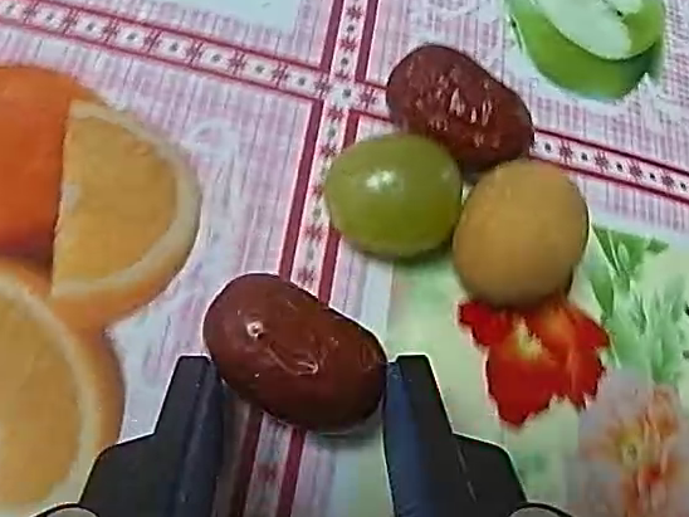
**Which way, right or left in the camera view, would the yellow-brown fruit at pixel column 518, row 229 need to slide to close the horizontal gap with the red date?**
left

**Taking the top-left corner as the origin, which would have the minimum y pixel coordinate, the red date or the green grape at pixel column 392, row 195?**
the green grape

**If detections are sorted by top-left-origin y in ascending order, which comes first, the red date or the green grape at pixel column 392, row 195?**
the green grape

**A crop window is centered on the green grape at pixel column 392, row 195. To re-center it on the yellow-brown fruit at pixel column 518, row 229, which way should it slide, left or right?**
right

